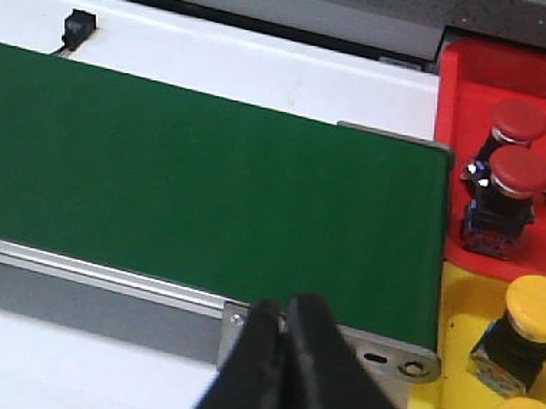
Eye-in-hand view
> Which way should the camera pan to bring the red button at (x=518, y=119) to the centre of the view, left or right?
Right.
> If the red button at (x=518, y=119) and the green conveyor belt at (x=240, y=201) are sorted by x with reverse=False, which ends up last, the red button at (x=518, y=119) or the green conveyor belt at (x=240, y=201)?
The red button.
